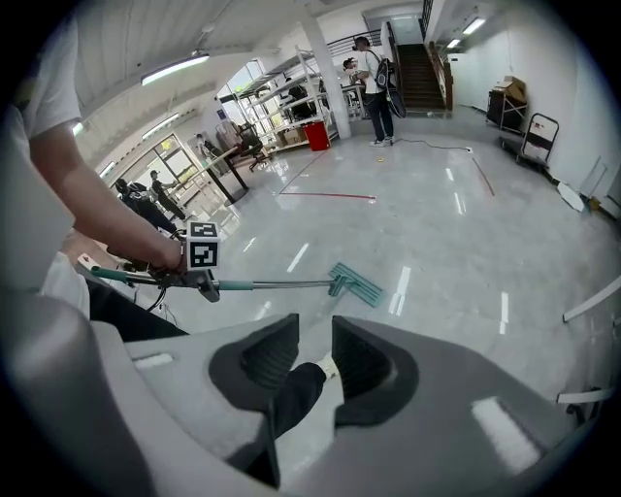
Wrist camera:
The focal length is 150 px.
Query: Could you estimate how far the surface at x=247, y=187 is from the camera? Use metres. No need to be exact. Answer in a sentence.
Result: The z-distance from the camera to the surface at x=247, y=187 is 2.1 metres.
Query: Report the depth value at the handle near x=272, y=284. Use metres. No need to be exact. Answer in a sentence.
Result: Seen from the camera, the handle near x=272, y=284 lies at a depth of 0.4 metres.
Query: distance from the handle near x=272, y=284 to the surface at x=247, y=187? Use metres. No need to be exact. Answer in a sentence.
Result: The vector from the handle near x=272, y=284 to the surface at x=247, y=187 has a length of 2.2 metres.
